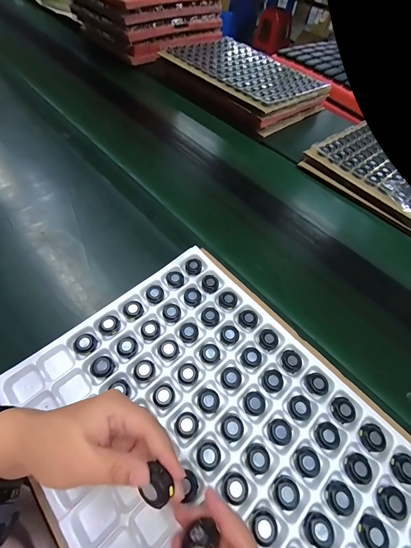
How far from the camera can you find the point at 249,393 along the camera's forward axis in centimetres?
35.0

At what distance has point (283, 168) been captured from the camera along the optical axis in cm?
76.2

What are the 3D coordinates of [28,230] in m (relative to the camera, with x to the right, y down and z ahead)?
(-0.351, -0.086, 0.505)

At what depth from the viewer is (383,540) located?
27.2 cm

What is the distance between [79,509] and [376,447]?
35.8cm

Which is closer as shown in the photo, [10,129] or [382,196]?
[382,196]

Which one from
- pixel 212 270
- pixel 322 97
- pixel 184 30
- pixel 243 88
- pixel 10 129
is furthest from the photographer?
pixel 184 30

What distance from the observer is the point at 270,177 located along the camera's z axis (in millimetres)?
782

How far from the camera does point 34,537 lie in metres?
0.278

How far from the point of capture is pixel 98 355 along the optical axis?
0.364 metres

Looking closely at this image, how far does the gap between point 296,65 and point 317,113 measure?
0.399 metres

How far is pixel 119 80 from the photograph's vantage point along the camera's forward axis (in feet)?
3.518

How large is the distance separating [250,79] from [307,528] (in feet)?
3.513

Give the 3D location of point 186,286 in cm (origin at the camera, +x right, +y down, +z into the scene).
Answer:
(-3.3, 2.1, 43.0)

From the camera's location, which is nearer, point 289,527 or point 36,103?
point 289,527

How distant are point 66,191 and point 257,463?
0.678 m

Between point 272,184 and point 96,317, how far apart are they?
2.093ft

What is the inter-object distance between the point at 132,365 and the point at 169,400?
0.071 meters

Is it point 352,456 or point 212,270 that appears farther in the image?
point 212,270

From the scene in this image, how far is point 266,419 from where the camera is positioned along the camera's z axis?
0.333 m

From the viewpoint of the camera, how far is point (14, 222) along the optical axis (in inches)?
20.74

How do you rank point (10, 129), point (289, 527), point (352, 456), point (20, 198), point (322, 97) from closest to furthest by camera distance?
point (289, 527) → point (352, 456) → point (20, 198) → point (10, 129) → point (322, 97)

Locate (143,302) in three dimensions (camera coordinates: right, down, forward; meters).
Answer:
(-0.102, 0.047, 0.415)
